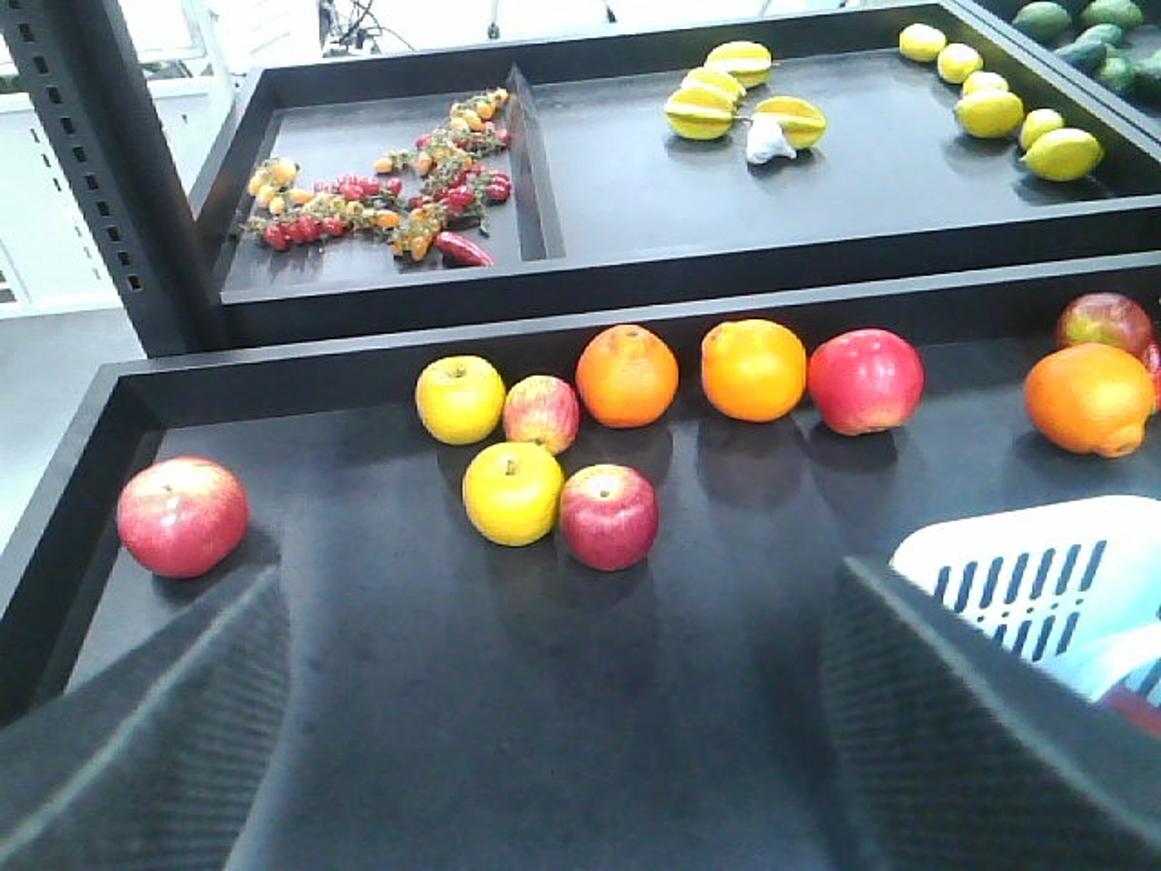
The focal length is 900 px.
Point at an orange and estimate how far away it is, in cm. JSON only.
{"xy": [626, 371], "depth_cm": 76.7}
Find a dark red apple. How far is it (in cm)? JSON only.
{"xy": [184, 508], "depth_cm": 66.2}
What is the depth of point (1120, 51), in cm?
129.2
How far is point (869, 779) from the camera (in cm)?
9.8
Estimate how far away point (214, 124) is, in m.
1.345
